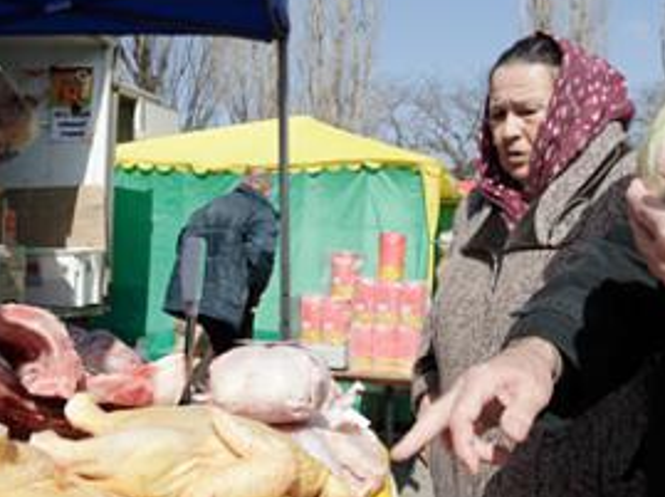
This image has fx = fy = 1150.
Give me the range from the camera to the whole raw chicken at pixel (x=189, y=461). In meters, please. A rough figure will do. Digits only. 1.15
